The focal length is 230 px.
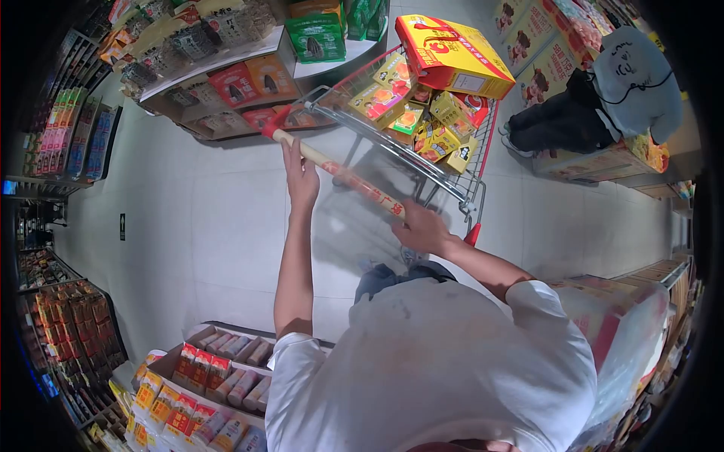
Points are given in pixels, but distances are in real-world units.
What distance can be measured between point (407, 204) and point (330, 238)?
972 mm

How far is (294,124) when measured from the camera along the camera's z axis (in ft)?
3.946

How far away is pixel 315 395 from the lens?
0.230 metres

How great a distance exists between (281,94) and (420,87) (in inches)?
25.34

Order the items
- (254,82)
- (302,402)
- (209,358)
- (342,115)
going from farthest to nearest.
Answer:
(209,358) → (254,82) → (342,115) → (302,402)

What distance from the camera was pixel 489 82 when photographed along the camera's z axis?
515mm

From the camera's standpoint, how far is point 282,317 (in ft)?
1.211

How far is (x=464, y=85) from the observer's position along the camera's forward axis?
0.537m

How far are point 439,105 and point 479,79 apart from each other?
0.539 feet

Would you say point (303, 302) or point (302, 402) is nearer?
point (302, 402)

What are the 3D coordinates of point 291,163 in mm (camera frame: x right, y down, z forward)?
(-123, -122, 413)

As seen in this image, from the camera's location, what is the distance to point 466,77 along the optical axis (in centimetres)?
50.7

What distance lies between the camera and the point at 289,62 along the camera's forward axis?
0.720m

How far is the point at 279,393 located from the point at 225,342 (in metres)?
1.311

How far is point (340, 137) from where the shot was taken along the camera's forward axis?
1.524m

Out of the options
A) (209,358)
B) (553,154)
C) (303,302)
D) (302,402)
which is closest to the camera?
(302,402)

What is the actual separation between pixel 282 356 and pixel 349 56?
1017mm

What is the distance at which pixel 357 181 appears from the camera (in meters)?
0.439

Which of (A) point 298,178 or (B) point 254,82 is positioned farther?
(B) point 254,82

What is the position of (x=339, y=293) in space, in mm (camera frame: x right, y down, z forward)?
(-106, 378, 1317)

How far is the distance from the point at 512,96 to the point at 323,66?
1581mm

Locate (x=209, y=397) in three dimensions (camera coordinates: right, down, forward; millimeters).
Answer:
(-736, 846, 739)
